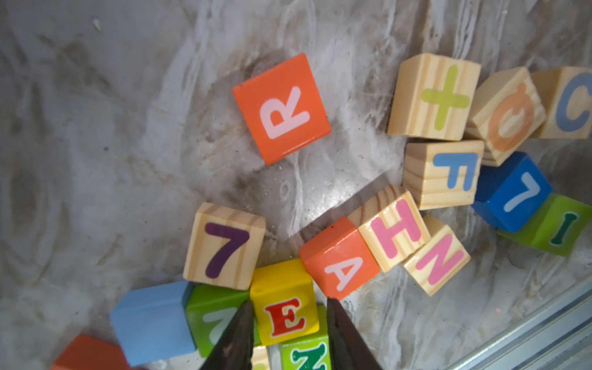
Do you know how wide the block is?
0.029 m
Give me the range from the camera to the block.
0.099 m
